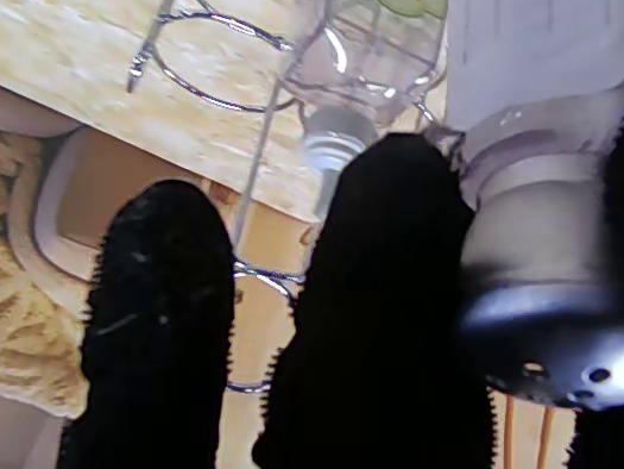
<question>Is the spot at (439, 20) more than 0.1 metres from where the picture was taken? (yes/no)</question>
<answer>Yes.</answer>
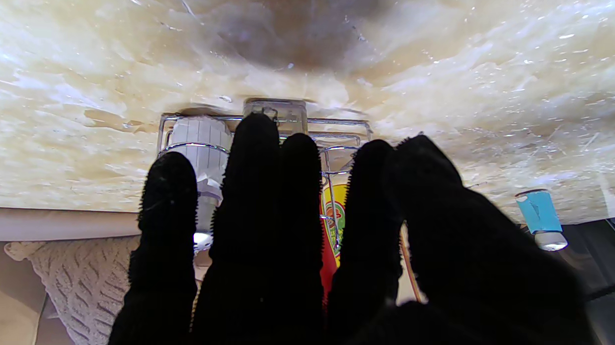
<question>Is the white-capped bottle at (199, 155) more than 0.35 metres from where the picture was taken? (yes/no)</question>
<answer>No.</answer>
